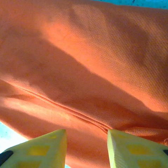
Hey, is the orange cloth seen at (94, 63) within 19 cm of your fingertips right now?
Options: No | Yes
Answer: Yes
